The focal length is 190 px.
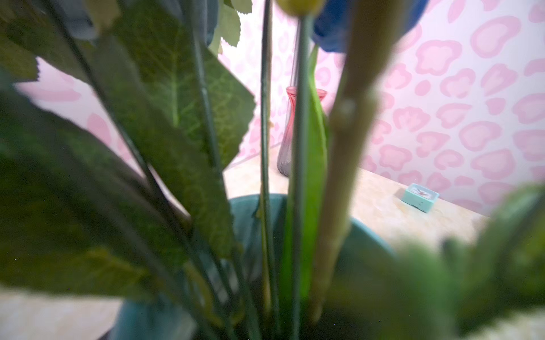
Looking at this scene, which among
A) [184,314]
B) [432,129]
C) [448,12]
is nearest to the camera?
[184,314]

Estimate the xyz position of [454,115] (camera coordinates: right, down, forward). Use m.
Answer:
(0.498, -0.134, 0.500)

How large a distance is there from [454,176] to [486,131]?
124mm

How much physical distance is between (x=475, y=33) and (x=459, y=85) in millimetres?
102

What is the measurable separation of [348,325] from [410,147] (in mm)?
659

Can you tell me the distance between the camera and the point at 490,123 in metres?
0.465

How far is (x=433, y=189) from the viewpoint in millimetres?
577

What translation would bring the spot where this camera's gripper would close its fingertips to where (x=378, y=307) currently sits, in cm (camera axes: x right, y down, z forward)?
(4.3, -0.3, -2.3)

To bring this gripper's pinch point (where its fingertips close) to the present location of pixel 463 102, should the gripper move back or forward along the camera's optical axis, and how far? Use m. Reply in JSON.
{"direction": "forward", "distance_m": 0.387}

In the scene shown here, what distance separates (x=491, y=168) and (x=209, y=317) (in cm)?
73.6

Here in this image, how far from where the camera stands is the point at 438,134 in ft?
1.742

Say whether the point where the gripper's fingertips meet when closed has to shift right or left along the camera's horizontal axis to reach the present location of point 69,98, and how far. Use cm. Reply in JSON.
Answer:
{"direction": "left", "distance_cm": 29.4}

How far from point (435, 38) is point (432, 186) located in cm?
37.7

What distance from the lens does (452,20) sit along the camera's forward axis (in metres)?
0.449

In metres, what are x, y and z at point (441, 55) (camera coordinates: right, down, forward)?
(0.443, -0.269, 0.478)

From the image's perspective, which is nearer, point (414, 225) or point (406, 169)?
point (414, 225)

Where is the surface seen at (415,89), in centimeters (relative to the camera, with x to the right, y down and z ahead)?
(42.0, -20.9, 52.9)

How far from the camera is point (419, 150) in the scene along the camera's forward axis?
0.570 meters

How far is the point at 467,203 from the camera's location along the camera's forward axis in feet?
1.770

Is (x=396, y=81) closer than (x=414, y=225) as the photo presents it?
No

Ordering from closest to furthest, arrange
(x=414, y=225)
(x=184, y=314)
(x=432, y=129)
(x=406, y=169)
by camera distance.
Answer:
1. (x=184, y=314)
2. (x=414, y=225)
3. (x=432, y=129)
4. (x=406, y=169)

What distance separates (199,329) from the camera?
3.00 inches

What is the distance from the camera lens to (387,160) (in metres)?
0.629

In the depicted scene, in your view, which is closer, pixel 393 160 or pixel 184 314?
pixel 184 314

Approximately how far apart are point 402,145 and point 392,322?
2.156 ft

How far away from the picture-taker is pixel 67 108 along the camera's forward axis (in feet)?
0.949

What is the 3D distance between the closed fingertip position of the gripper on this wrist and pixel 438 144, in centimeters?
67.3
